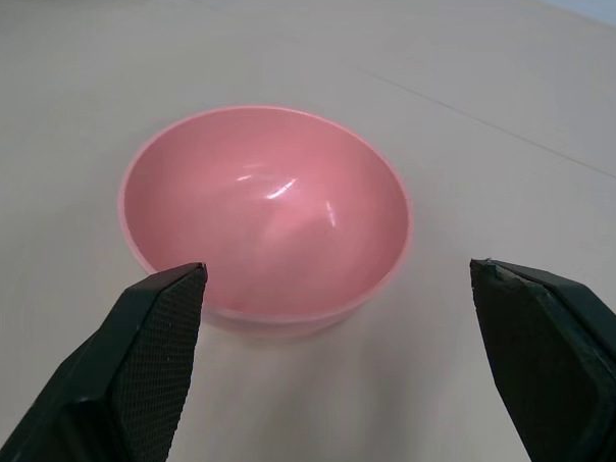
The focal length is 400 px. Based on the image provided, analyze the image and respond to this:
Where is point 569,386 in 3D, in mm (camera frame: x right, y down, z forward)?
(41, 25, 64)

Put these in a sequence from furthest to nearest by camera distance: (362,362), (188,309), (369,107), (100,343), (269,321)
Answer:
(369,107)
(362,362)
(269,321)
(188,309)
(100,343)

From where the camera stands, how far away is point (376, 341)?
8.23 inches

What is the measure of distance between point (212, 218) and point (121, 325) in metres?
0.167

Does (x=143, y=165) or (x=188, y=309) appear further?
(x=143, y=165)

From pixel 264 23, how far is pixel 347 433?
1.291 ft

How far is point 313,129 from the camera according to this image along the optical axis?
9.27 inches

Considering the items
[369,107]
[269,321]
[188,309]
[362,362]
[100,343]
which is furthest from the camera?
[369,107]

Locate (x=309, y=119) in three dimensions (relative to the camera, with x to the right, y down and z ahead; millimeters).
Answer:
(1, -64, 233)

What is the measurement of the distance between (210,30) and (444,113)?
0.782 ft

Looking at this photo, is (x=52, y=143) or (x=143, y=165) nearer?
(x=143, y=165)

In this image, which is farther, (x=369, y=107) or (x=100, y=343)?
(x=369, y=107)

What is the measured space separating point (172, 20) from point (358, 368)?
0.369m

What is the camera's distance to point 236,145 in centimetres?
23.5

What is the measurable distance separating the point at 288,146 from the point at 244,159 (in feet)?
0.090

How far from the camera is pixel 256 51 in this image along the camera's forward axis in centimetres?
37.9

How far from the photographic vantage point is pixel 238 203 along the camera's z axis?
0.239 m

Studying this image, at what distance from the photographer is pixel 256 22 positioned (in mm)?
416

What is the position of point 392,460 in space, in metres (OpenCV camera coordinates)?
(0.037, 0.100, 0.174)

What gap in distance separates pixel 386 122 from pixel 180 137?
0.625 feet

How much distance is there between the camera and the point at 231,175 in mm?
240

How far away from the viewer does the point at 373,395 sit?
0.192 meters

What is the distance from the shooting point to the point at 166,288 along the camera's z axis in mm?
79
